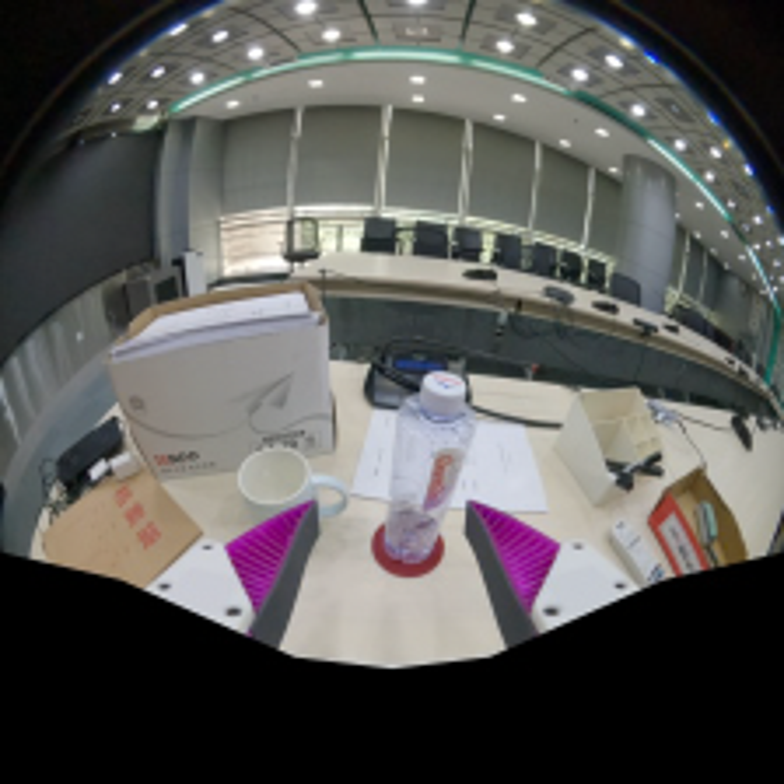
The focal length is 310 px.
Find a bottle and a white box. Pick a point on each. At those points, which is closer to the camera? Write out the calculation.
Bottle: pixel (435, 428), depth ≈ 21.3 cm
White box: pixel (190, 411), depth ≈ 33.1 cm
Compare the depths: 21.3 < 33.1
Answer: bottle
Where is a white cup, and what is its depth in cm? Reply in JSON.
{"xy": [274, 481], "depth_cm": 35.3}
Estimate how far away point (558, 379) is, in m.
1.984
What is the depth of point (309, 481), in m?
0.305
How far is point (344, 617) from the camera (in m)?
0.258
